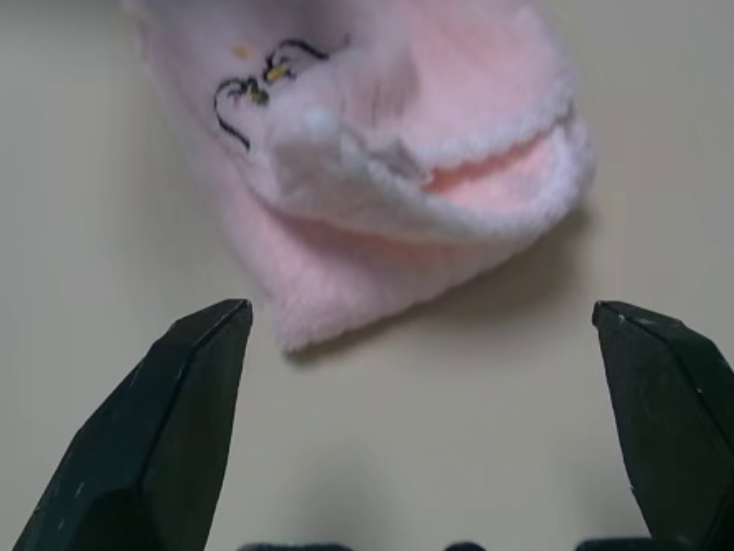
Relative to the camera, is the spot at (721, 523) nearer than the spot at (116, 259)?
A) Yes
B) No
A
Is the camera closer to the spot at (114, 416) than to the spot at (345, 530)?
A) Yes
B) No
A
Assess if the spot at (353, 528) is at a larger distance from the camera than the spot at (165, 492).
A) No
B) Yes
B
